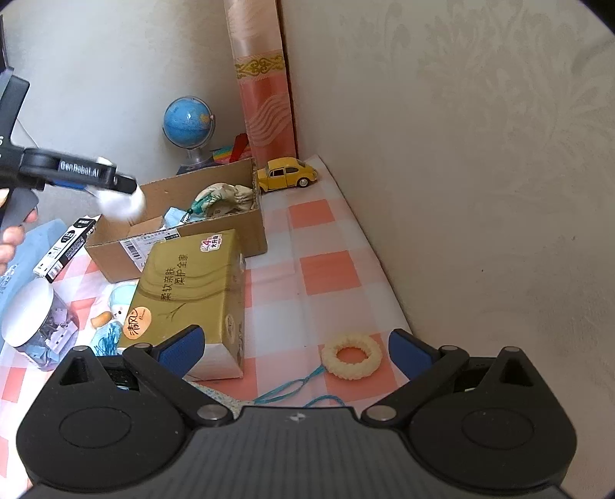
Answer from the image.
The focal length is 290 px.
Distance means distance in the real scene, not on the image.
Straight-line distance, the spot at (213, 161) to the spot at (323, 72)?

About 78.6 cm

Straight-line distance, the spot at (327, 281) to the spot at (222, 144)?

About 111.3 cm

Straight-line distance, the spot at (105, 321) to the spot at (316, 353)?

About 24.3 cm

